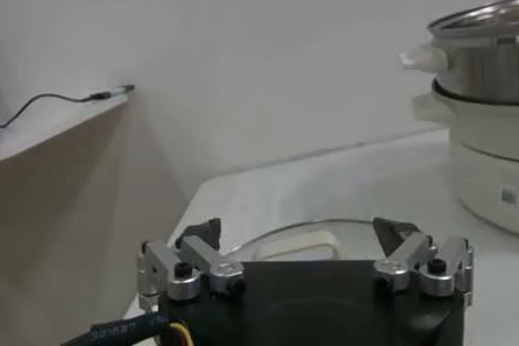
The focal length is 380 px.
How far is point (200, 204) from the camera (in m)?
0.67
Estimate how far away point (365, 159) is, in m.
0.69
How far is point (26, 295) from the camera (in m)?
0.92
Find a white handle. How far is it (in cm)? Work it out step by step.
Position in the image: (426, 59)
Edges: (399, 58), (447, 58)
Apparent span = 447 - 399 = 48 px
Real span ≈ 5.2 cm
Distance from the camera = focal length * real span / apparent span = 380 * 5.2 / 48 = 41.2 cm
